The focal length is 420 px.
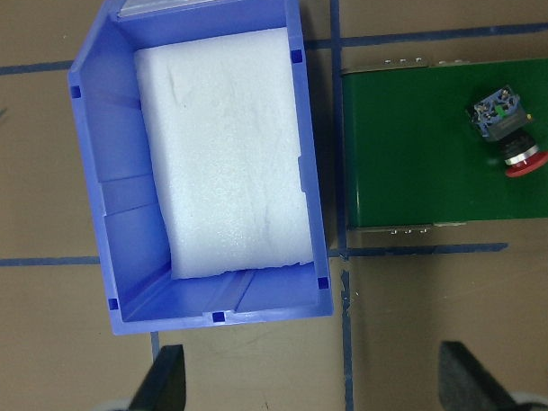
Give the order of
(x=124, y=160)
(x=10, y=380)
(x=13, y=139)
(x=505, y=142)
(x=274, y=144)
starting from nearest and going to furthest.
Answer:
(x=505, y=142), (x=124, y=160), (x=274, y=144), (x=13, y=139), (x=10, y=380)

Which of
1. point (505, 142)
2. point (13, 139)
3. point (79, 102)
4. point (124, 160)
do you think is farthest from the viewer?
point (13, 139)

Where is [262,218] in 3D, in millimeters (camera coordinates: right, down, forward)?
(-13, 15, 462)

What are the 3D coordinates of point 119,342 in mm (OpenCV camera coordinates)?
(-198, 175, 536)

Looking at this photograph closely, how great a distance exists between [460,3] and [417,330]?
0.37 metres

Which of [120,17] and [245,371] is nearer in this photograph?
[120,17]

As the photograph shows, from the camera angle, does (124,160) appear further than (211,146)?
No

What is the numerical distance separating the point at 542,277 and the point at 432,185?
19.6cm

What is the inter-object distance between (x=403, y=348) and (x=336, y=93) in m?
0.31

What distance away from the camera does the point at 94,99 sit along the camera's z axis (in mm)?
375

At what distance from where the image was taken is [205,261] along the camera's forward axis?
1.555 feet

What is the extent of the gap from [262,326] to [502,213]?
0.30m

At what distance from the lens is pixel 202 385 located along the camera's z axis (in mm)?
532

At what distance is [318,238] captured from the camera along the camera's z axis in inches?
13.99

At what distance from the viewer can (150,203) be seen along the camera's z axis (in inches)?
18.08

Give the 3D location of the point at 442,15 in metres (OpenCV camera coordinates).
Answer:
(0.182, -0.205, 0.449)

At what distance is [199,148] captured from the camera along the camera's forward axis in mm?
460

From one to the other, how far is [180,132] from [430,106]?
26.0 centimetres

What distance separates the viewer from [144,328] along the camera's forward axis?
0.38 m

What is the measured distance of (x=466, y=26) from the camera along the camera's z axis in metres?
0.45

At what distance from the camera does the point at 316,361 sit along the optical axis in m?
0.51

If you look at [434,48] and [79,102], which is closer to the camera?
[79,102]

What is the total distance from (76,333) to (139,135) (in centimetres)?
27.8
